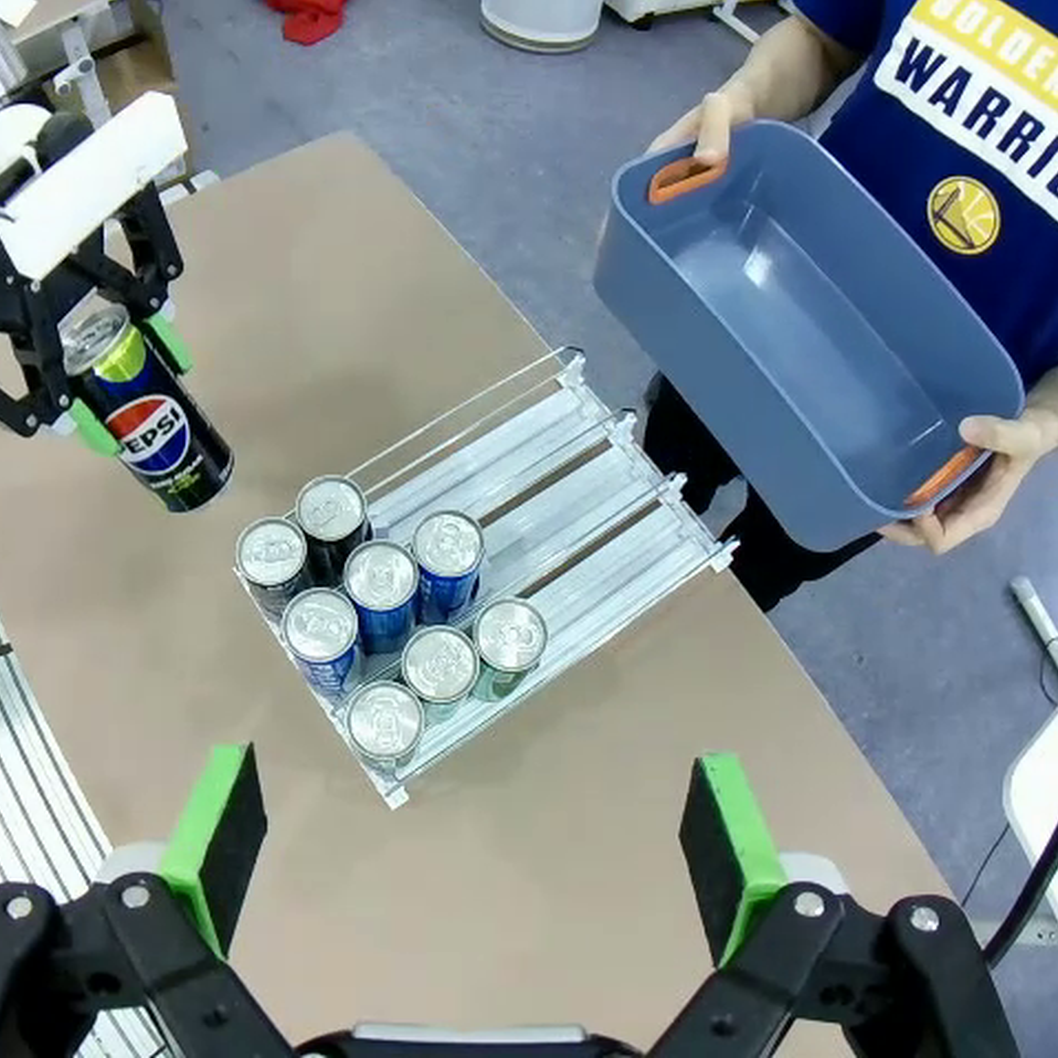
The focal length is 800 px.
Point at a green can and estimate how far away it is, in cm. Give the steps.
Pixel: (509, 632)
Endpoints: (478, 650), (542, 650)
Size in pixels = 542 − 478 = 64 px
Actual size ≈ 4.3 cm
Depth = focal length × actual size ÷ size in pixels = 800 × 4.3 ÷ 64 = 53.8 cm
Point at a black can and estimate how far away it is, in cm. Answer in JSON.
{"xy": [124, 383], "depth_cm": 35.3}
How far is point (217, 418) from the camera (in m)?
0.733
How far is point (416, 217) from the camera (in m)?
0.834
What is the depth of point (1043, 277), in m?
0.459
